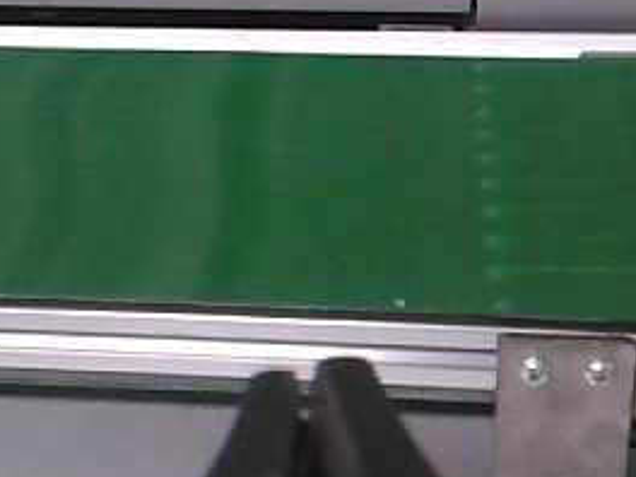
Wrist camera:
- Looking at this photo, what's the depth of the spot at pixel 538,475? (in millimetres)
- 317 millimeters
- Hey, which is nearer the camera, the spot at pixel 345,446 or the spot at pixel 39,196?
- the spot at pixel 345,446
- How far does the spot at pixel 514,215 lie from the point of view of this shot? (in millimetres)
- 334 millimeters
